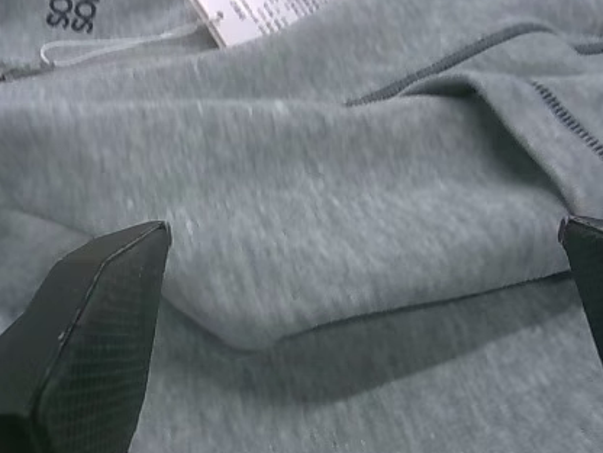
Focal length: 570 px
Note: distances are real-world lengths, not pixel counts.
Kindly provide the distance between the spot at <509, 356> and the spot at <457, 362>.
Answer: 1.4cm
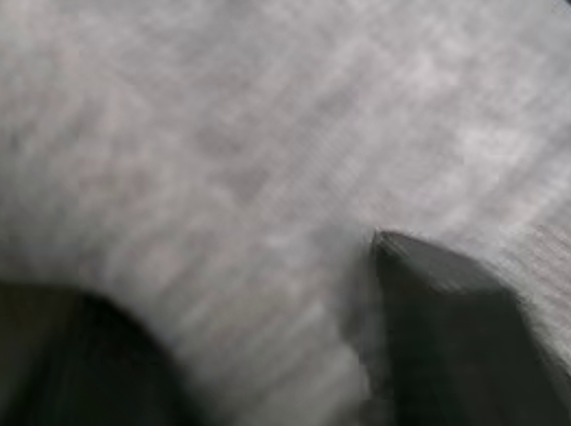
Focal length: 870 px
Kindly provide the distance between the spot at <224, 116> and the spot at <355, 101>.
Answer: 1.6cm
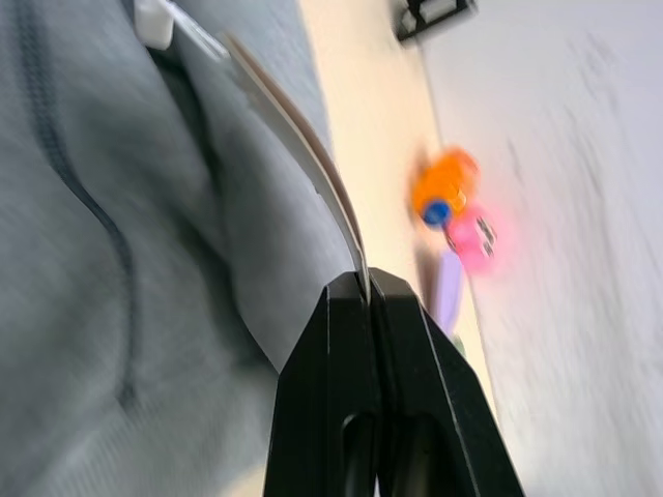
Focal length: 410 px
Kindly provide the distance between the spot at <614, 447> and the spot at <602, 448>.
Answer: 1.5cm
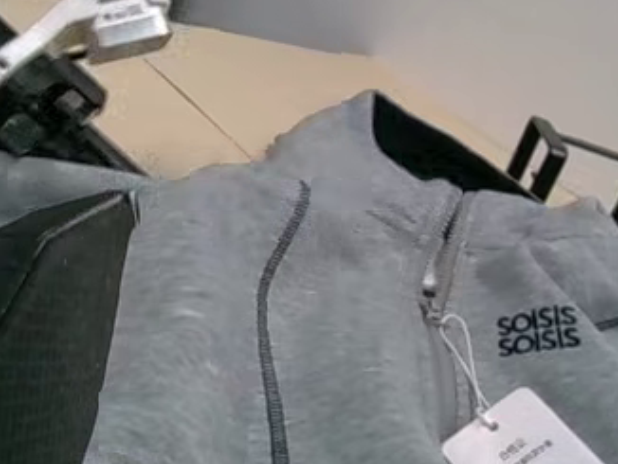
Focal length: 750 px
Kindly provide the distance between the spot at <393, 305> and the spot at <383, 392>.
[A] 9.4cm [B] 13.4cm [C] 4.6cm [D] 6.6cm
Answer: D
